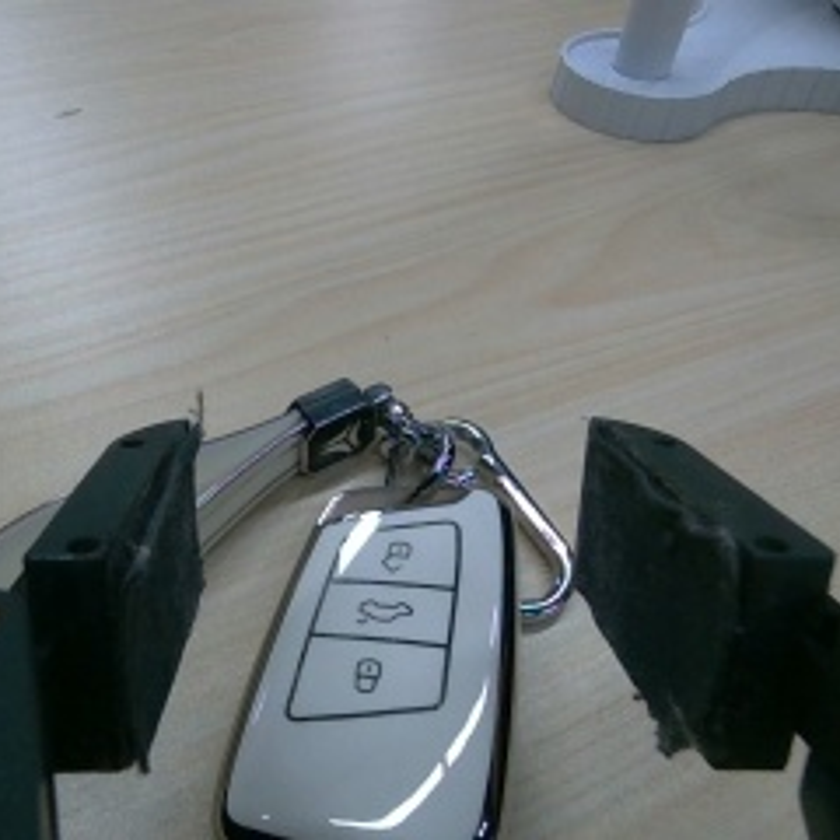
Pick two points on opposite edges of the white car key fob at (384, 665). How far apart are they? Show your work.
Real span ~ 3.7 cm
Endpoints: (260, 665), (512, 665)
Span in pixels = 512 - 260 = 252 px
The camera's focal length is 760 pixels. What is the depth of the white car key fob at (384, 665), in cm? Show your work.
Distance from the camera = focal length * real span / span in pixels = 760 * 3.7 / 252 = 11.2 cm
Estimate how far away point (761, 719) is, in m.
0.072
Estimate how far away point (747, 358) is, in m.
0.192
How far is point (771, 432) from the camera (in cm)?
17.5
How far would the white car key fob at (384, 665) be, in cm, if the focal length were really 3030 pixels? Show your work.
Distance from the camera = focal length * real span / span in pixels = 3030 * 3.7 / 252 = 44.5 cm
